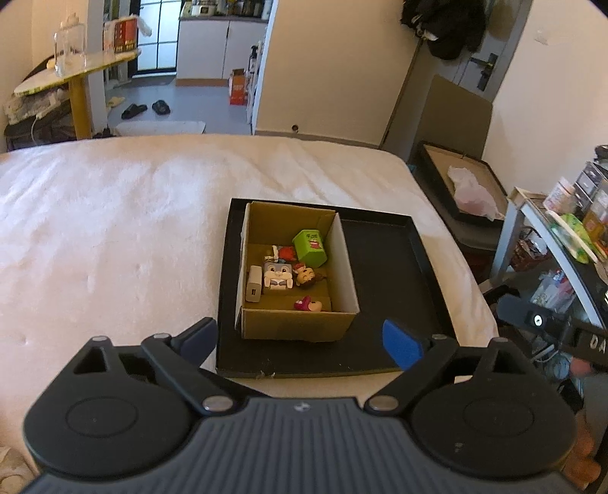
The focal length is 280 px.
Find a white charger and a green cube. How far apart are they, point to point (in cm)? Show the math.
White charger: at (254, 288), depth ≈ 39.8 cm
Green cube: at (310, 247), depth ≈ 45.4 cm
Offset across the image ≈ 10.0 cm
Depth offset = 45.4 - 39.8 = 5.6 cm
Total distance = sqrt(offset across the image^2 + depth offset^2) = sqrt(10.0^2 + 5.6^2) = 11.5 cm
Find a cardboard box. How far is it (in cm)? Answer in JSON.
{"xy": [296, 323], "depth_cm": 34.9}
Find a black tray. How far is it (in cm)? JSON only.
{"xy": [387, 274], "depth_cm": 52.3}
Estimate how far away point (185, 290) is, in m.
0.413
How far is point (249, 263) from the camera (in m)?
0.461
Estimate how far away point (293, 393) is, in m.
0.347
